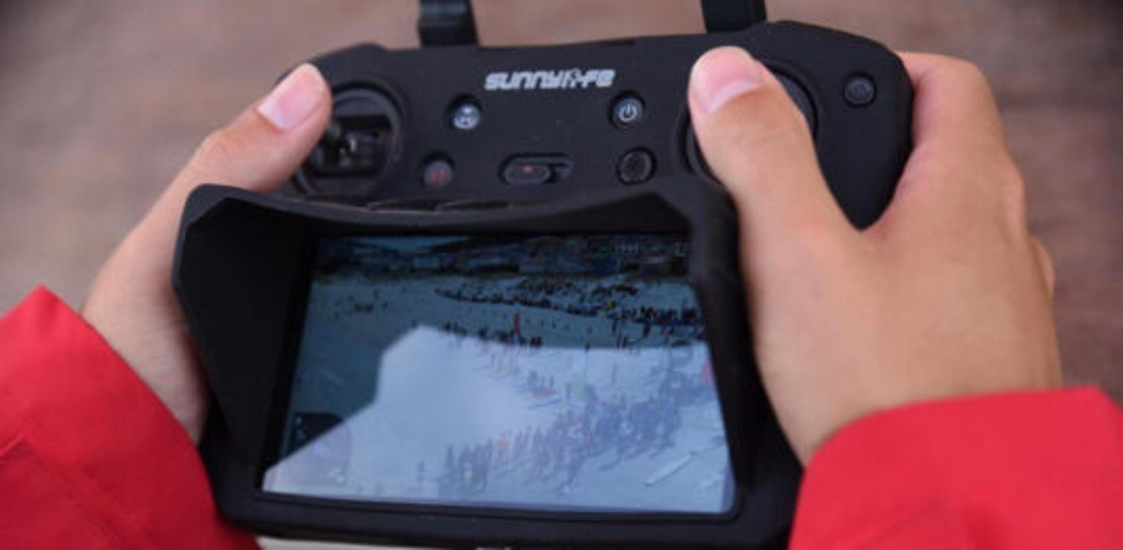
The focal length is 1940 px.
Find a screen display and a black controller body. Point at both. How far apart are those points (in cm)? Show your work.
Screen display: pixel (504, 378), depth: about 53.0 cm
Black controller body: pixel (586, 121), depth: about 55.4 cm
Difference across the image: about 7.6 cm
Depth difference = 55.4 - 53.0 = 2.4 cm
Straight-line distance = sqrt(difference across the image^2 + depth difference^2) = sqrt(7.6^2 + 2.4^2) = 8.0 cm
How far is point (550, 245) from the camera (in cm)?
53.3
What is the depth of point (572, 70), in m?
0.560
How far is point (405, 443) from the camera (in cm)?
53.7
